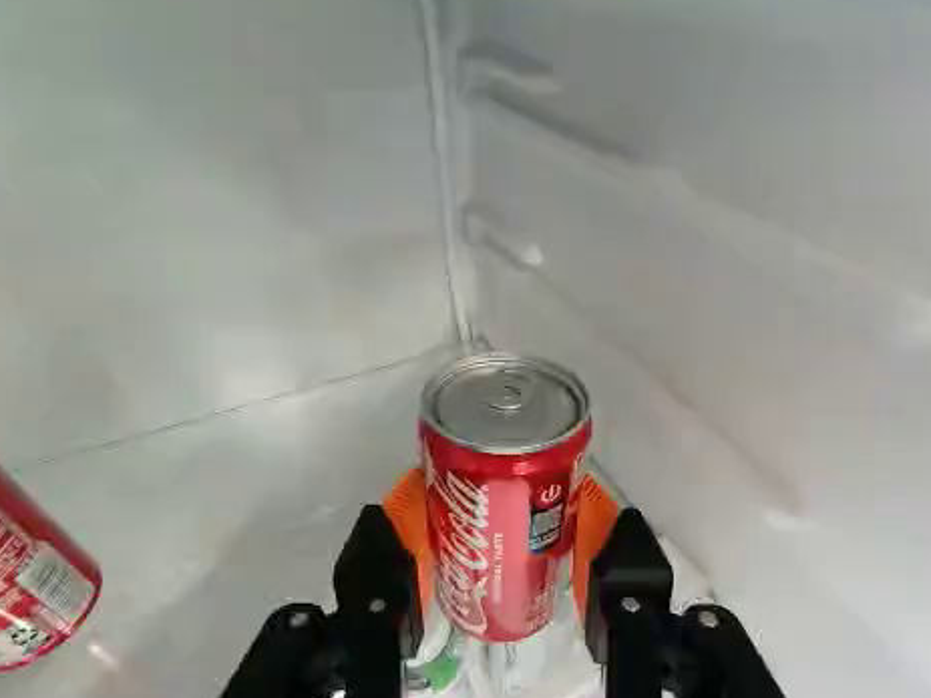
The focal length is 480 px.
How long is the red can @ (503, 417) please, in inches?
4.2 inches

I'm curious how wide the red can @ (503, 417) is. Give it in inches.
1.8 inches

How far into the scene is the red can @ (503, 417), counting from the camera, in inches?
5.6 inches

